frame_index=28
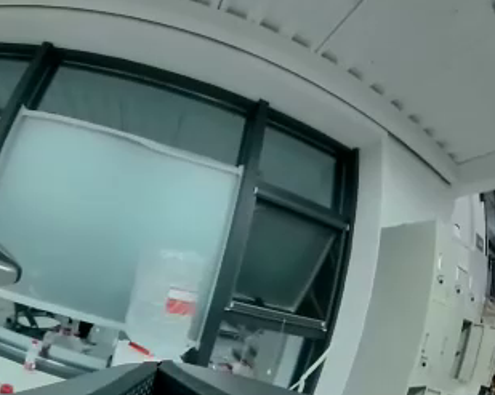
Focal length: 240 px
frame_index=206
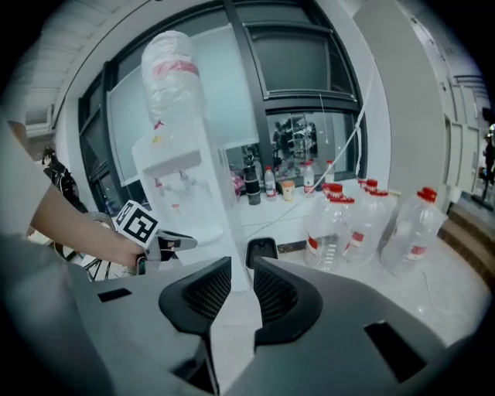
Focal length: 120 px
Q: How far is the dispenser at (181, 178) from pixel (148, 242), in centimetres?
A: 21 cm
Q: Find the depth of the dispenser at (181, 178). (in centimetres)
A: 33 cm
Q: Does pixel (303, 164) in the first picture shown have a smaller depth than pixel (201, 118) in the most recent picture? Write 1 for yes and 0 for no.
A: 0
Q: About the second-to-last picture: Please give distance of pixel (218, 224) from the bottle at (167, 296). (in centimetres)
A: 81 cm
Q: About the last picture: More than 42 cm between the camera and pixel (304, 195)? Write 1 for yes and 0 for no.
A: 1
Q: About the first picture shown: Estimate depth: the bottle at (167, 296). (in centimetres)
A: 80 cm
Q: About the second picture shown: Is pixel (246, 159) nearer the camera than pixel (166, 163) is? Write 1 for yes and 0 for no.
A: 0
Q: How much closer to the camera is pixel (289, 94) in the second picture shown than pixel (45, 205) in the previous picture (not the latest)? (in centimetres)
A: 47 cm
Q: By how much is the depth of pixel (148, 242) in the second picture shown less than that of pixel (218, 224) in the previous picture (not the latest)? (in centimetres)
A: 140 cm
